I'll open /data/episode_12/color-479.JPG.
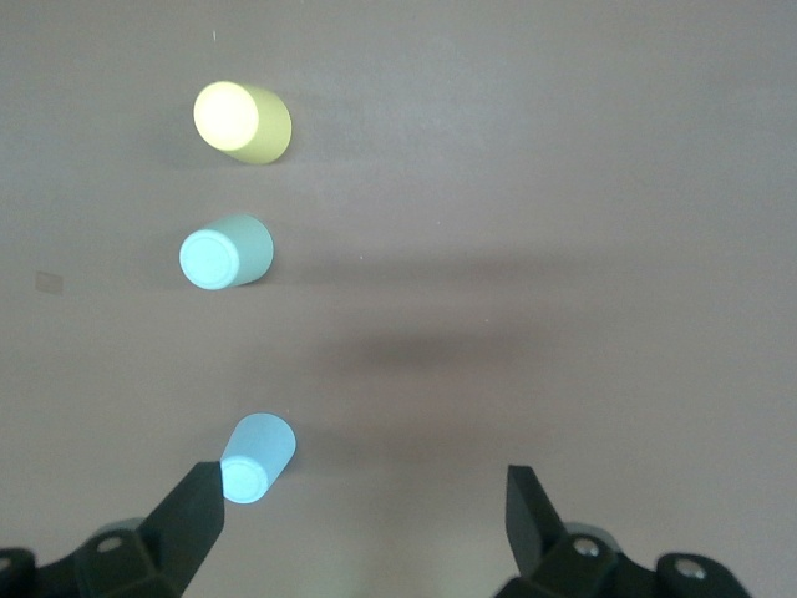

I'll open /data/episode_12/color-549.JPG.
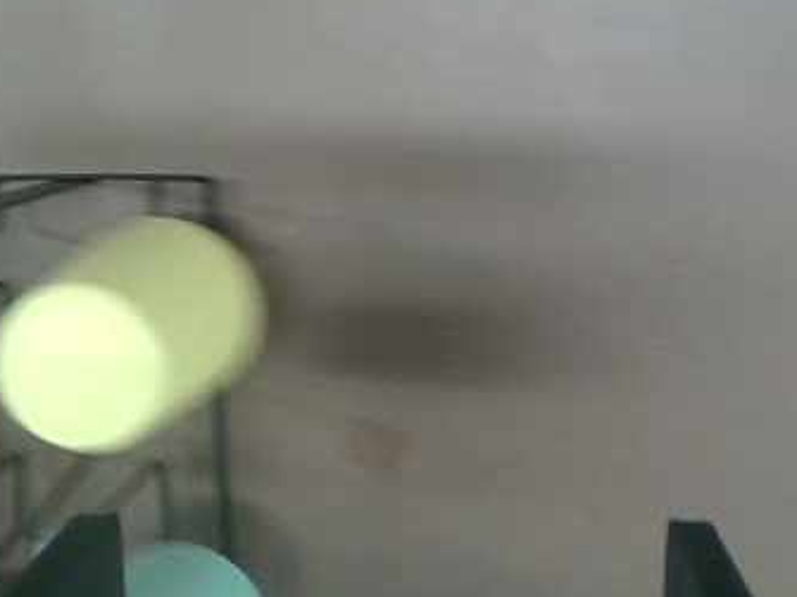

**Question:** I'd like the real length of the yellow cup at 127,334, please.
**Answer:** 10.7 cm.

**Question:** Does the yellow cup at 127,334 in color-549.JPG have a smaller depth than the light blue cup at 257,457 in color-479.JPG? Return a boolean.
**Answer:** True

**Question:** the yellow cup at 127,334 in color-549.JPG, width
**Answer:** 6.8 cm.

